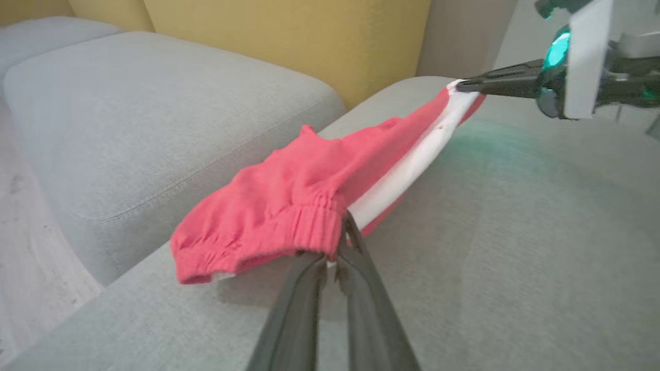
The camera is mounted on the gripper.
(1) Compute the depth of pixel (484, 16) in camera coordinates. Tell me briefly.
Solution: Its depth is about 25.0 inches.
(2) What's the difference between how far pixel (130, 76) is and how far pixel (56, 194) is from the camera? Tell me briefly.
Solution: 8.5 inches.
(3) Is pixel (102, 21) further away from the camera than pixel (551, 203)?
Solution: Yep
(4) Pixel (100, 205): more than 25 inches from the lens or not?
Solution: Nope
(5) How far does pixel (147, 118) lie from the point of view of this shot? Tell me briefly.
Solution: It's 16.8 inches away.
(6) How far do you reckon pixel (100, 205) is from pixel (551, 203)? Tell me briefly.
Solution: approx 21.1 inches
